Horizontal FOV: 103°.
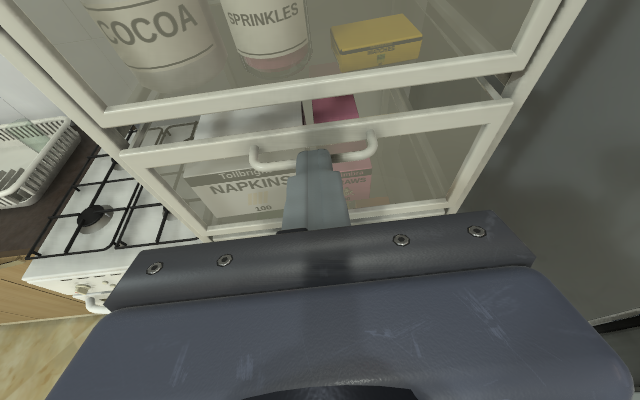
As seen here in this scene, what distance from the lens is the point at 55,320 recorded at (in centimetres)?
151.6

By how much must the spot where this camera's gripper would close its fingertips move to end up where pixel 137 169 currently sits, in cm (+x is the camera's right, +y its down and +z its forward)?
(-12.9, 0.1, 2.3)

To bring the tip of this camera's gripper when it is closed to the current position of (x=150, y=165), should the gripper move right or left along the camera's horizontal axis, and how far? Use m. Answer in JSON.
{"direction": "left", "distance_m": 0.118}

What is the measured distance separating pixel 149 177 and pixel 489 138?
25.4cm

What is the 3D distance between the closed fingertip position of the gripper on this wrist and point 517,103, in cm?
14.8

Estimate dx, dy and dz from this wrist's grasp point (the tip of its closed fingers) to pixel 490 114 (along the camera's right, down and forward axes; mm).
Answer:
(116, -34, 7)

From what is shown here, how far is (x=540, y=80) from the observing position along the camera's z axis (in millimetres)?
254

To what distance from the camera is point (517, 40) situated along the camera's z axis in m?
0.142

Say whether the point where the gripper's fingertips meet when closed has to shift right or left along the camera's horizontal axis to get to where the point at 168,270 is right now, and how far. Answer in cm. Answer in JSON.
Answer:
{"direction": "left", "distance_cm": 4.0}

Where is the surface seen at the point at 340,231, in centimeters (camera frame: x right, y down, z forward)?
(0.6, 0.9, 7.7)

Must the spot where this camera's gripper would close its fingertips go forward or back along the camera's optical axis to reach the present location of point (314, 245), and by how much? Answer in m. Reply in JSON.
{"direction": "back", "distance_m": 0.089}

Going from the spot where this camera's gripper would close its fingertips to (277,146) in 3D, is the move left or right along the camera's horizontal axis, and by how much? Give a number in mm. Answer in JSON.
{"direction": "left", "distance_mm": 26}

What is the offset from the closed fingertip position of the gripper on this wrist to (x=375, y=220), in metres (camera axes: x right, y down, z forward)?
(0.065, 0.046, 0.124)

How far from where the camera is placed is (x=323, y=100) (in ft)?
0.989

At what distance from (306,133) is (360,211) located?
115 mm

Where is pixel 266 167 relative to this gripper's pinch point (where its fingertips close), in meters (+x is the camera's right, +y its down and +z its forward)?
(-0.031, 0.002, 0.000)

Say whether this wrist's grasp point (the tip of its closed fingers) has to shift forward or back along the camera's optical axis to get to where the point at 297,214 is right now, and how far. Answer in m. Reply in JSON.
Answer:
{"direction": "back", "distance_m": 0.056}

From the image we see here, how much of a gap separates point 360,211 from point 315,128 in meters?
0.115

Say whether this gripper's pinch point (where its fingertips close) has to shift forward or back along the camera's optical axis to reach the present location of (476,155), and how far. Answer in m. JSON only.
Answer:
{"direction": "forward", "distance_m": 0.038}

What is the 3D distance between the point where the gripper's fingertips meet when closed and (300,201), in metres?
0.055
